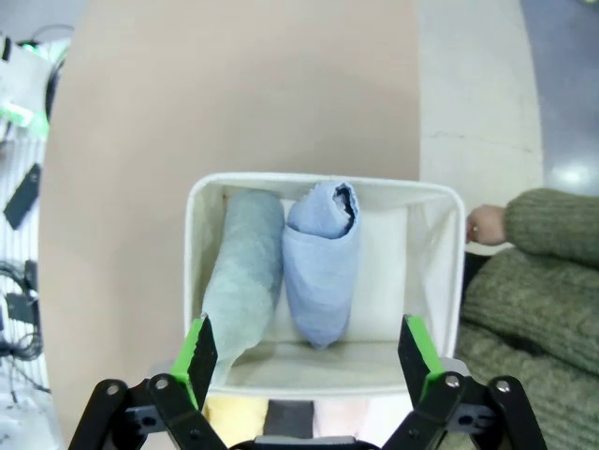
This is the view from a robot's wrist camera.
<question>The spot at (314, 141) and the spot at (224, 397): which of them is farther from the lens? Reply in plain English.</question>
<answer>My answer is the spot at (314, 141).</answer>
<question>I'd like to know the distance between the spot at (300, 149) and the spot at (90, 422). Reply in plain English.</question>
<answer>That's roughly 42.3 cm.</answer>
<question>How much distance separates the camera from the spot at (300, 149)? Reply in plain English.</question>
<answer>The camera is 45.5 cm from the spot at (300, 149).</answer>
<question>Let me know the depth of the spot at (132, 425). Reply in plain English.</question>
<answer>The spot at (132, 425) sits about 8.5 cm away.</answer>
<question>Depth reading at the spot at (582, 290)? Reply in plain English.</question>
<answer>The camera is 29.5 cm from the spot at (582, 290).</answer>
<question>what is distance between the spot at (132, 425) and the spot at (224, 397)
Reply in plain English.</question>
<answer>Best guess: 25.9 cm.</answer>
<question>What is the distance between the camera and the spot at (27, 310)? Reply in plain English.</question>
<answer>About 56.2 cm.</answer>
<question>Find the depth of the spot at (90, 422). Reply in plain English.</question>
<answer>The spot at (90, 422) sits about 7.1 cm away.</answer>
